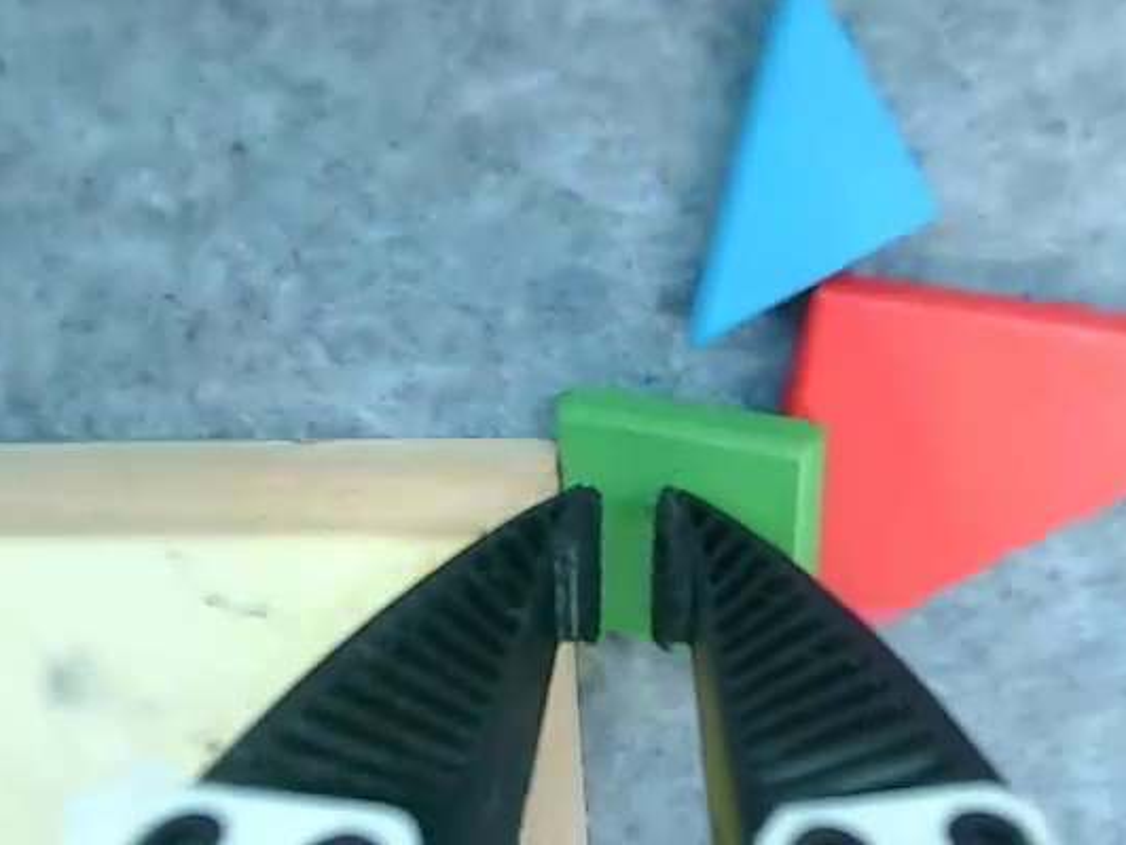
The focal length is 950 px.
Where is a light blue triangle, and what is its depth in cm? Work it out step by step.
Position in the image: (809, 170)
Edges: (736, 146), (933, 201)
Apparent span = √((933 - 736)² + (201 - 146)²) = 205 px
Actual span ≈ 2.4 cm
Distance from the camera = focal length · actual span / apparent span = 950 · 2.4 / 205 = 11.1 cm
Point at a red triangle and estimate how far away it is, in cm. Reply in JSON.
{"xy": [1000, 433], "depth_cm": 12.1}
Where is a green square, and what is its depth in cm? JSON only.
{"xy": [693, 466], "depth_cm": 12.3}
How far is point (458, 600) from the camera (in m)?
0.098
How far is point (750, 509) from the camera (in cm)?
12.2
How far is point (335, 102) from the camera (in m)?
0.116
